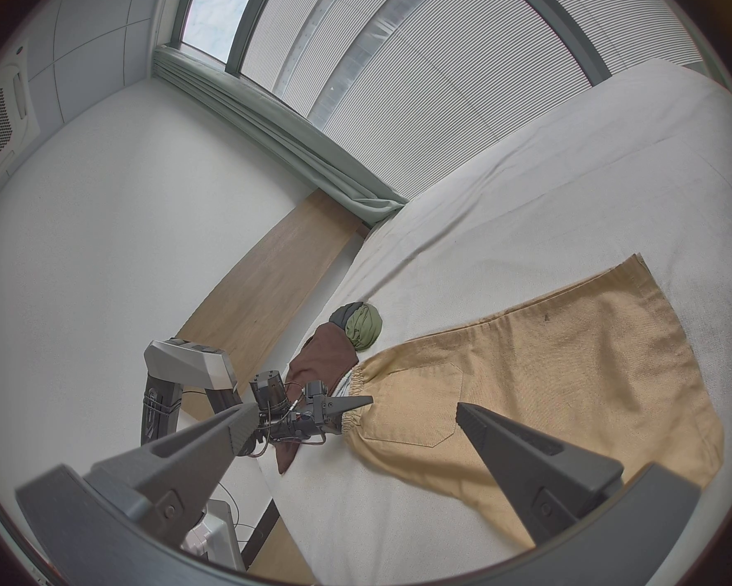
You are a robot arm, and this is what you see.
- Tell me how far into the scene the surface at (425, 172) sits, measured from the camera. (Unit: cm) Answer in JSON.
- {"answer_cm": 111.5}
- How much is the distance from the surface at (252, 130) to the surface at (425, 172), in cm? Answer in JSON.
- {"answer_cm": 113.7}
- From this vantage point, how far off is the surface at (368, 467), in cm? Answer in JSON.
- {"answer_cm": 27.4}
- I need to know if the surface at (490, 354) is closer than 57 centimetres to the camera. Answer in JSON.
- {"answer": true}
- Can you tell how far the surface at (252, 130) is from the camera, in cm? Answer in JSON.
- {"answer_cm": 108.6}
